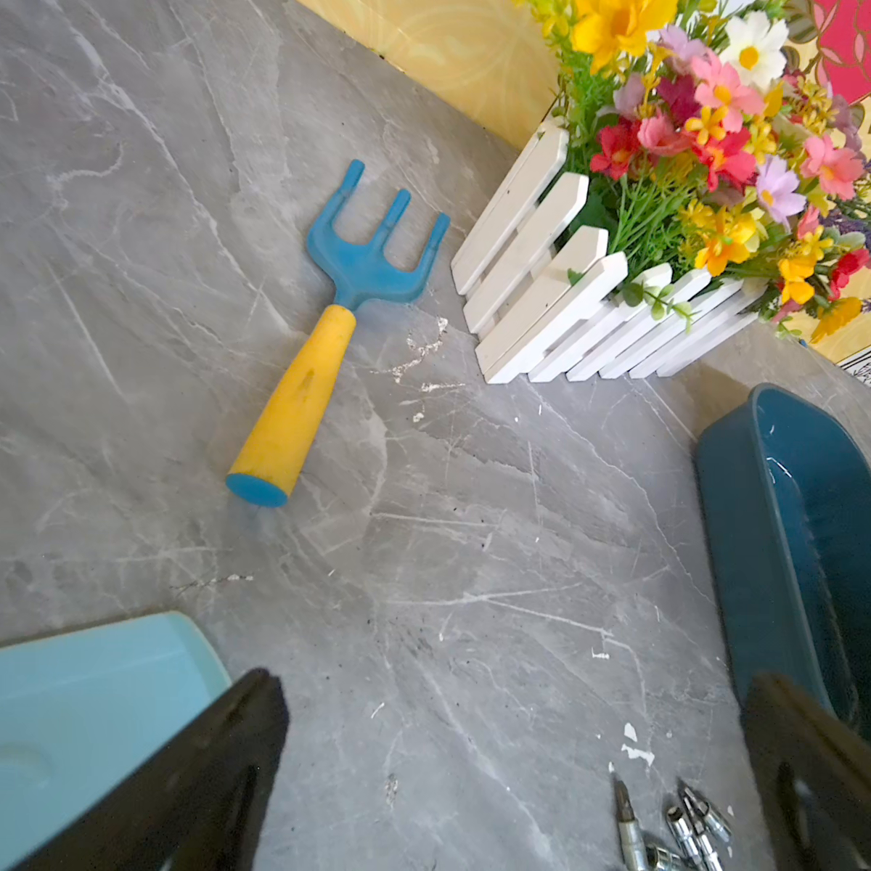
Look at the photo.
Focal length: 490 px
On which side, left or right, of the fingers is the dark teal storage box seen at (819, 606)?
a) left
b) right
b
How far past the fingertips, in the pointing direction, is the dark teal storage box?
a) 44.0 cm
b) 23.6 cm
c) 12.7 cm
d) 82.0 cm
b
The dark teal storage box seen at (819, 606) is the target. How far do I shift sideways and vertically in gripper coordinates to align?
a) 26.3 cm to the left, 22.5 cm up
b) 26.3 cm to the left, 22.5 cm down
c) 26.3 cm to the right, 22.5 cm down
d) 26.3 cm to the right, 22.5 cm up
c
